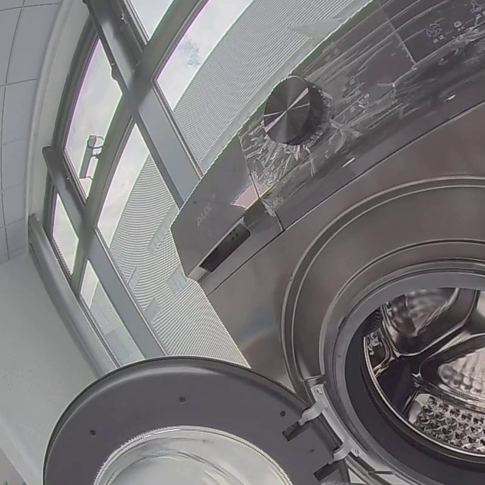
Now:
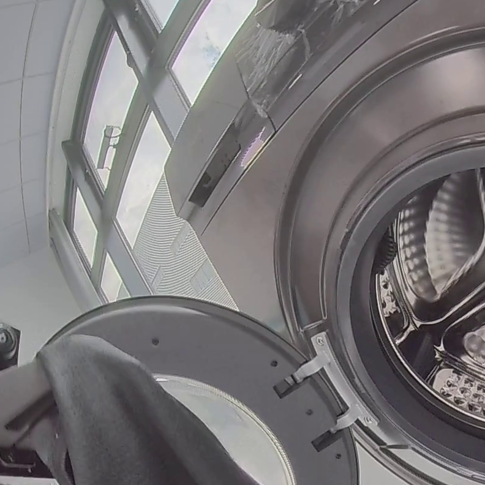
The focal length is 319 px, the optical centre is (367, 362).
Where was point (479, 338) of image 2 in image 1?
[451, 369]
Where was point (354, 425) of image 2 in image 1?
[347, 456]
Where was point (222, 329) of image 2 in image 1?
[239, 387]
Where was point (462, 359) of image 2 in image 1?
[437, 385]
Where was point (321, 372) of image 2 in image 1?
[320, 416]
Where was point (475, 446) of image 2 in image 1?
[445, 472]
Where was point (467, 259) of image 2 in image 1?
[442, 304]
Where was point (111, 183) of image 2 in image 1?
[93, 192]
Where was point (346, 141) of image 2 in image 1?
[344, 247]
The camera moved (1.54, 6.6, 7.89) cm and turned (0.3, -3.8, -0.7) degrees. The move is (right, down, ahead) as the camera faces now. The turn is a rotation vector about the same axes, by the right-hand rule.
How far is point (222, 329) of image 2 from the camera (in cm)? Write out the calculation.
Match in image 1: (239, 387)
Lens distortion: too large to triangulate
Estimated depth ≈ 31.5 cm
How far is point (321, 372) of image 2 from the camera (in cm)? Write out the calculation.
Match in image 1: (320, 416)
Lens distortion: small
Without the rotation = (320, 416) rotated by (-0.3, 3.8, 0.7) degrees = (341, 417)
Parallax in y = 417 − 372 = 45 px
Pixels from centre = 417 − 362 = 55 px
Depth = (focal length × move down − pixels from centre × move ahead) / parallax = (319 × 6.6 − 55 × 7.89) / 45 = (2105.4 − 433.95) / 45 = 1671.45 / 45 = 37.1 cm
